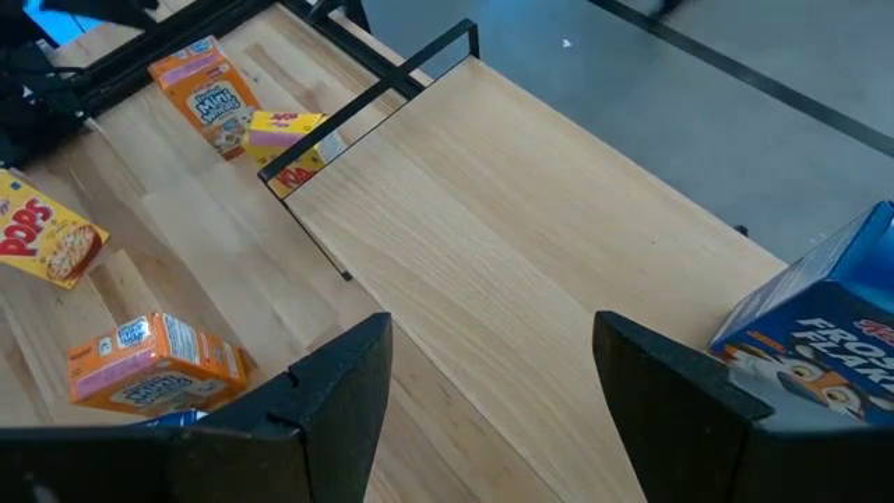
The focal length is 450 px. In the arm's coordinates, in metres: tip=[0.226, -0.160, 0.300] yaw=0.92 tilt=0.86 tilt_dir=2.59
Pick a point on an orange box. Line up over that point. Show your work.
Orange box: pixel (154, 369)
Where the gripper would land: (509, 425)
Gap right in the picture ≈ -0.255 m
Gap up in the picture ≈ 0.045 m
Picture right, in the arm's axes = (cos(yaw), sin(yaw)) = (cos(0.92), sin(0.92)) = (0.606, 0.796)
Picture up, in the arm's axes = (-sin(yaw), cos(yaw)) = (-0.796, 0.606)
Move = gap right × picture right + gap up × picture up = -0.255 × (0.606, 0.796) + 0.045 × (-0.796, 0.606) = (-0.190, -0.176) m
New position = tip + move = (0.226, -0.160) + (-0.190, -0.176) = (0.036, -0.336) m
Length of the move = √((-0.190)² + (-0.176)²) = 0.259 m
Lined up already (within 0.02 m)? 0.259 ≥ 0.02, so no
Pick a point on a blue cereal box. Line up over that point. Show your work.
Blue cereal box: pixel (805, 334)
Where the gripper would land: (509, 425)
Gap right in the picture ≈ 0.118 m
Gap up in the picture ≈ 0.020 m
Picture right, in the arm's axes = (cos(yaw), sin(yaw)) = (cos(0.92), sin(0.92)) = (0.606, 0.796)
Picture up, in the arm's axes = (-sin(yaw), cos(yaw)) = (-0.796, 0.606)
Move = gap right × picture right + gap up × picture up = 0.118 × (0.606, 0.796) + 0.020 × (-0.796, 0.606) = (0.056, 0.106) m
New position = tip + move = (0.226, -0.160) + (0.056, 0.106) = (0.282, -0.054) m
Length of the move = √(0.056² + 0.106²) = 0.120 m
Lined up already (within 0.02 m)? 0.120 ≥ 0.02, so no
